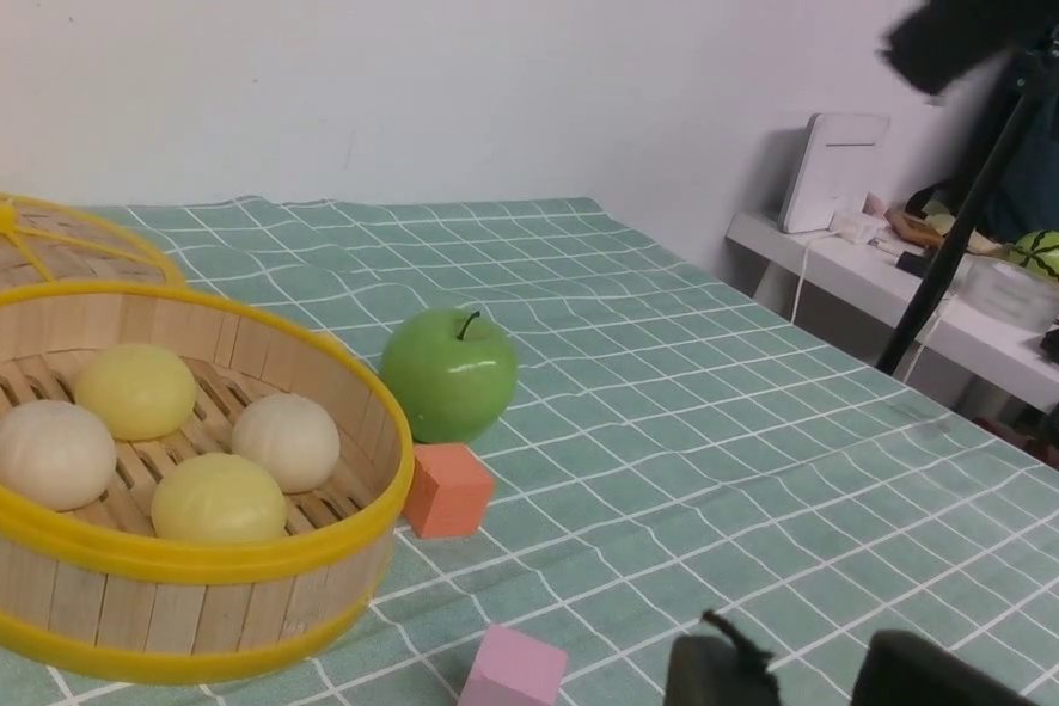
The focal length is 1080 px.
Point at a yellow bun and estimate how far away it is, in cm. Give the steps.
Pixel: (133, 390)
Edge pixels: (98, 354), (179, 426)
Span in the image = √((179 − 98)² + (426 − 354)²) = 108 px
Real span ≈ 5.1 cm
Distance = focal length × real span ÷ span in the image = 1080 × 5.1 ÷ 108 = 51.0 cm
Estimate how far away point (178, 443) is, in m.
0.51
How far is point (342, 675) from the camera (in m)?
0.45
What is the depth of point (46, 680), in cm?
40.7
